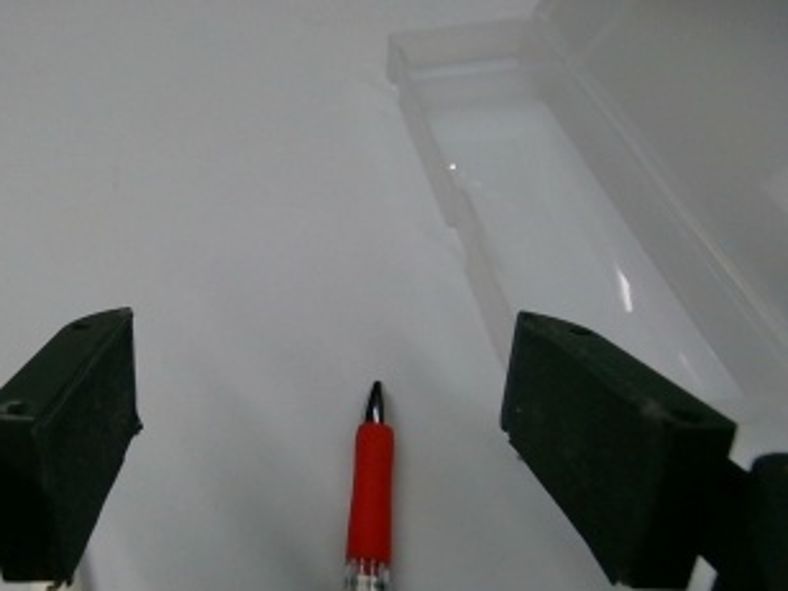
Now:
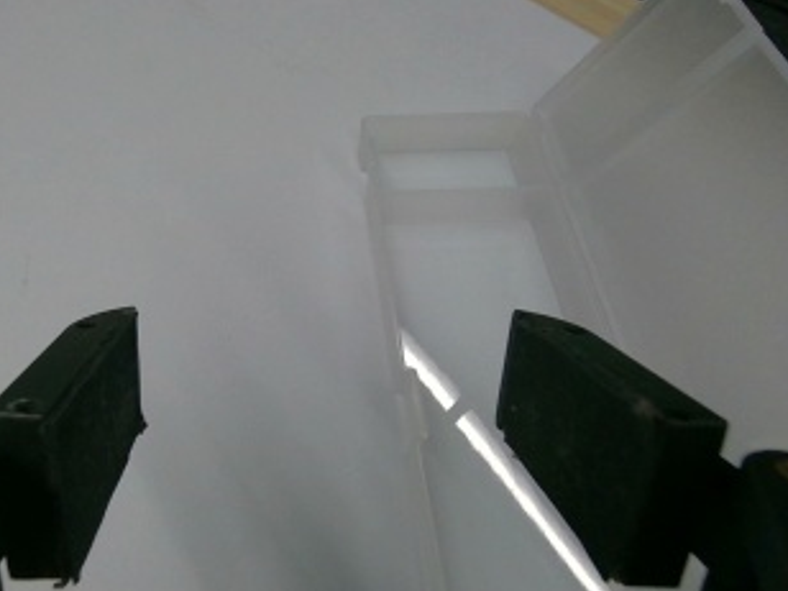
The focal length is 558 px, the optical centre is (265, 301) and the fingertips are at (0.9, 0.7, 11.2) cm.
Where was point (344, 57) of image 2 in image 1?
[362, 6]
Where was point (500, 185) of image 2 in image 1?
[513, 67]
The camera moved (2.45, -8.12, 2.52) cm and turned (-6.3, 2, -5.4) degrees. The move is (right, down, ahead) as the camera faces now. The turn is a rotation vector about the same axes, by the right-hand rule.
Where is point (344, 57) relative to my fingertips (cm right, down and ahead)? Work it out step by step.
Same point in image 1: (362, 6)
Lens distortion: small
Without the rotation = (362, 6) rotated by (6.3, -2, 5.4) degrees = (380, -65)
Shift in y = -65 - 57 = -122 px
Pixels from centre = -65 - 301 = -366 px
Depth = (focal length * move down - pixels from centre * move ahead) / shift = (558 * (-8.12) - (-366) * 2.52) / (-122) = (-4530.96 - (-922.32)) / (-122) = -3608.64 / (-122) = 29.6 cm
Right of the camera = (x - centre x) * depth / focal length = (344 - 265) * 29.6 / 558 = 4.2 cm
Down from the camera = (y - centre y) * depth / focal length = (57 - 301) * 29.6 / 558 = -12.9 cm
Offset = (right, down, depth) - fingertips = (4.2, -12.9, 29.6) - (0.9, 0.7, 11.2) = (3.3, -13.6, 18.4) cm
Between the fingers? no
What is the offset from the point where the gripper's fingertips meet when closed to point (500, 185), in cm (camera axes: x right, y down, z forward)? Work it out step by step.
Same point in image 1: (513, 67)
Lens distortion: small
Without the rotation = (513, 67) rotated by (6.3, -2, 5.4) degrees = (527, 21)
Shift in y = 21 - 185 = -164 px
Pixels from centre = 21 - 301 = -280 px
Depth = (focal length * move down - pixels from centre * move ahead) / shift = (558 * (-8.12) - (-280) * 2.52) / (-164) = (-4530.96 - (-705.6)) / (-164) = -3825.36 / (-164) = 23.3 cm
Right of the camera = (x - centre x) * depth / focal length = (500 - 265) * 23.3 / 558 = 9.8 cm
Down from the camera = (y - centre y) * depth / focal length = (185 - 301) * 23.3 / 558 = -4.8 cm
Offset = (right, down, depth) - fingertips = (9.8, -4.8, 23.3) - (0.9, 0.7, 11.2) = (8.9, -5.5, 12.1) cm
Between the fingers? no
